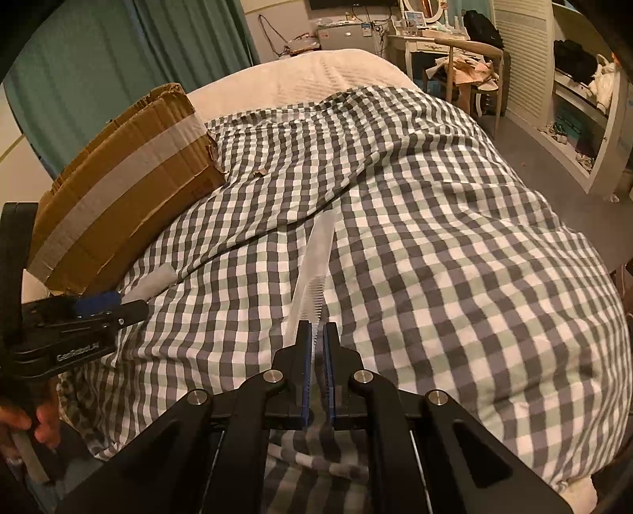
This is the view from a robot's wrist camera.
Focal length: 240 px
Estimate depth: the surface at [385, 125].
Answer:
About 249 millimeters from the camera.
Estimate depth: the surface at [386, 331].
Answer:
About 130 millimeters from the camera.
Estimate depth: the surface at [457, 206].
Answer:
About 181 millimeters from the camera.
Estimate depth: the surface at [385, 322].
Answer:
About 135 millimeters from the camera.
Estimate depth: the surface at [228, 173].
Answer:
About 297 millimeters from the camera.
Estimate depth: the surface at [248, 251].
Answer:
About 212 millimeters from the camera.
